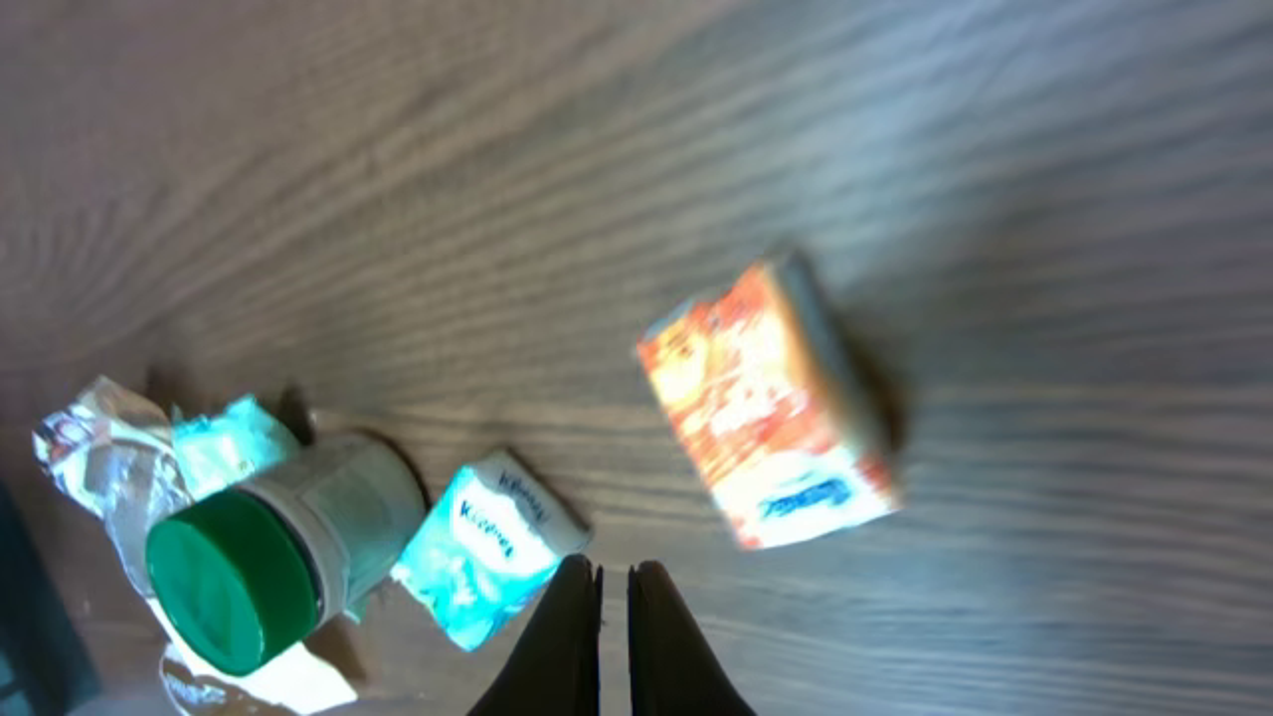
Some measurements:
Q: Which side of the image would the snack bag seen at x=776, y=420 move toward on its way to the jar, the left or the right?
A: left
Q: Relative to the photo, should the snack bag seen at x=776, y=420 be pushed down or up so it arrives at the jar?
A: down
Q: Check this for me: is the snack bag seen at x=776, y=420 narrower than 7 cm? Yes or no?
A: yes
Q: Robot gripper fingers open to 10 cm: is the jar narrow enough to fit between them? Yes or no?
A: yes
